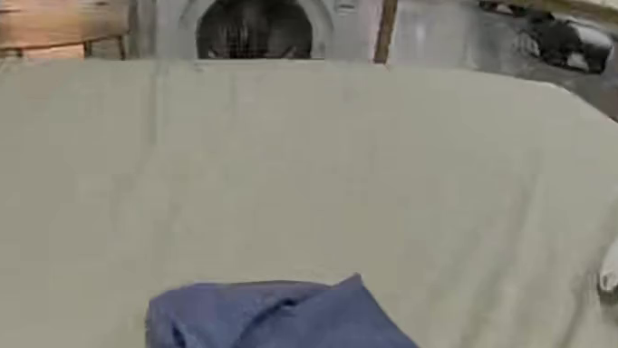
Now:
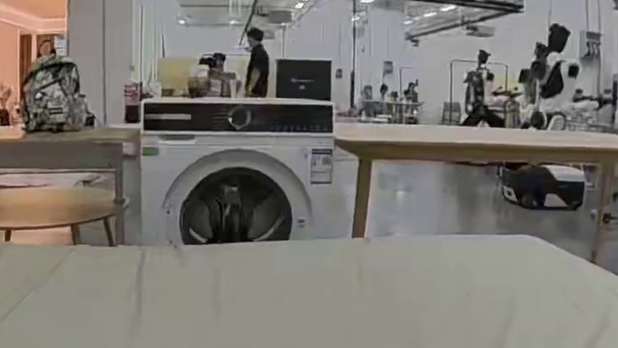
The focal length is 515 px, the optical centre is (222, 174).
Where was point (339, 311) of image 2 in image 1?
[363, 133]
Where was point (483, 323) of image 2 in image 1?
[510, 163]
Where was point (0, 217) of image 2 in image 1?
[10, 37]
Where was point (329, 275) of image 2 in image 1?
[351, 99]
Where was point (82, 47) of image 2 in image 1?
out of view
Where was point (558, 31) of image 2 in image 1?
out of view
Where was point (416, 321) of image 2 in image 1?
[442, 151]
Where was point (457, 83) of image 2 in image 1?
out of view
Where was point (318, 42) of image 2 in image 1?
out of view
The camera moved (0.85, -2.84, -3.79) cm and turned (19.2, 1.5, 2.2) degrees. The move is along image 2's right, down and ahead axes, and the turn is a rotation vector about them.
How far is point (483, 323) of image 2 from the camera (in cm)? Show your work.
Same point in image 1: (510, 163)
Lens distortion: too large to triangulate
Estimated depth ~ 63.0 cm
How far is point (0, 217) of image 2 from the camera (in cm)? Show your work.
Same point in image 1: (10, 37)
Lens distortion: too large to triangulate
Estimated depth ~ 171.5 cm
